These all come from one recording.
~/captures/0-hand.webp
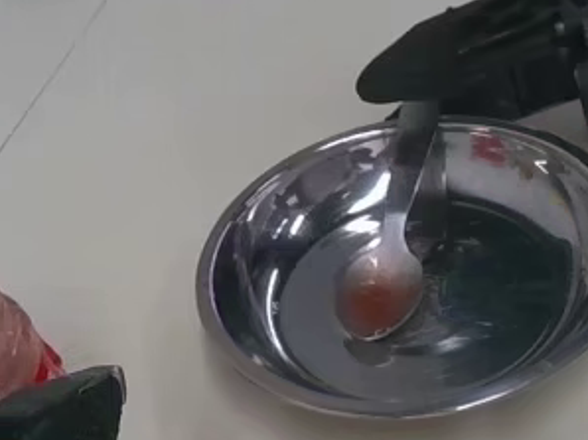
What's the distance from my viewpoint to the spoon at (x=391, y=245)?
26.6 centimeters.

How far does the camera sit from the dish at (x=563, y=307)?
23.8 centimeters.

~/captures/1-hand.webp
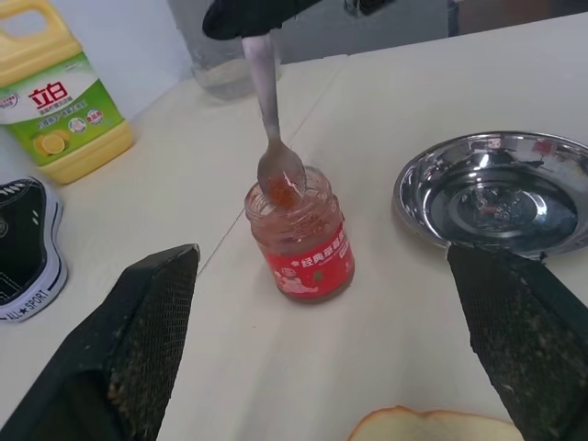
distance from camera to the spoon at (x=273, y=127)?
19.2 centimeters.

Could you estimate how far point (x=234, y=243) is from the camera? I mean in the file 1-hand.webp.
33.1 centimeters.

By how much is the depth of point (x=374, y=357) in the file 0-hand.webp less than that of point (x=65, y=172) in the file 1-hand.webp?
30.1 centimeters.

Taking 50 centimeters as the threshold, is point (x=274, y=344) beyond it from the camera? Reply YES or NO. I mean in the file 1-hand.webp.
NO.

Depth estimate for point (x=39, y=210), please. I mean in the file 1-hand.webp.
42.1 centimeters.

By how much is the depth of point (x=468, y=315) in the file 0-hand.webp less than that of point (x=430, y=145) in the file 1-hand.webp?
10.6 centimeters.

